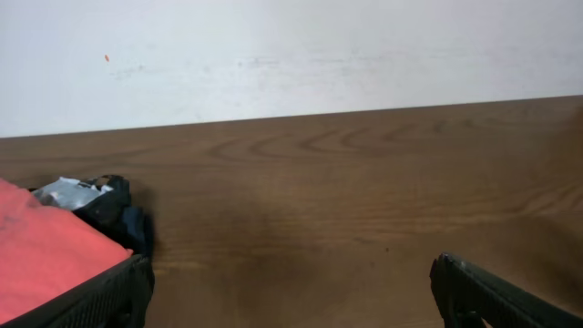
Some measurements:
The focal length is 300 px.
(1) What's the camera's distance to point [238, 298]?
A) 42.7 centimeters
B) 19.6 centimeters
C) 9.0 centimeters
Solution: A) 42.7 centimeters
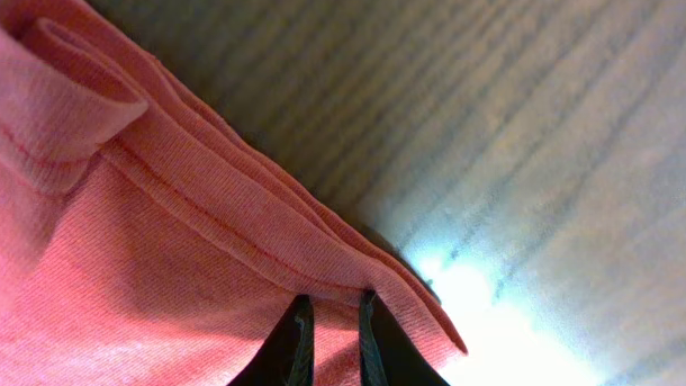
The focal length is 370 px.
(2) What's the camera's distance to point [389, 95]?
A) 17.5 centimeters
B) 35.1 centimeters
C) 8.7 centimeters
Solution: C) 8.7 centimeters
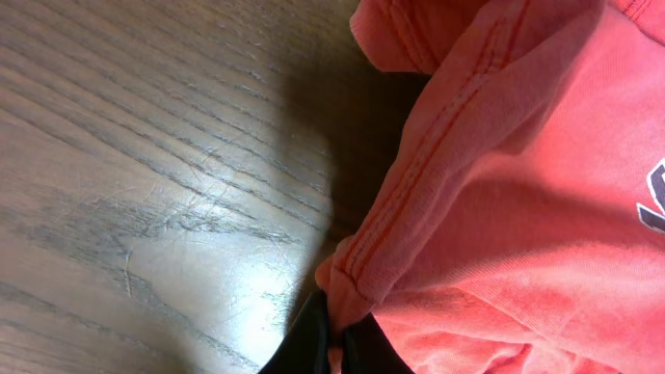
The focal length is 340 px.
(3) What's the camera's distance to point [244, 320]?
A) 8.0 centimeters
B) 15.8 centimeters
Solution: B) 15.8 centimeters
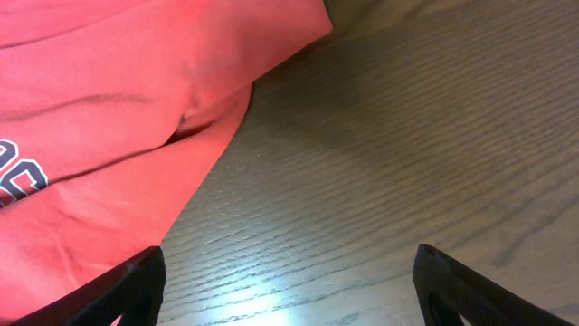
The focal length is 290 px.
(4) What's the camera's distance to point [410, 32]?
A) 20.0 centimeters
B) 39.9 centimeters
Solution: A) 20.0 centimeters
